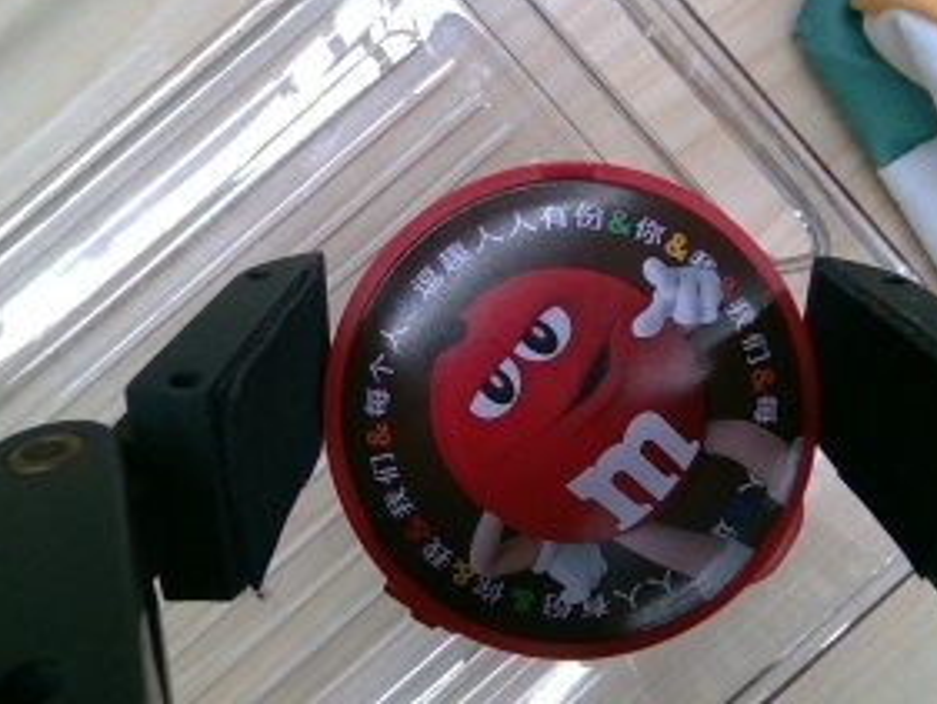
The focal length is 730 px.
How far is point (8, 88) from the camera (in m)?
0.171
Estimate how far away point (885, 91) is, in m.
0.161
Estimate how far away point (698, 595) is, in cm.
8.2
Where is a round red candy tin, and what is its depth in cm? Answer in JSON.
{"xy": [571, 378], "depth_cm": 8.1}
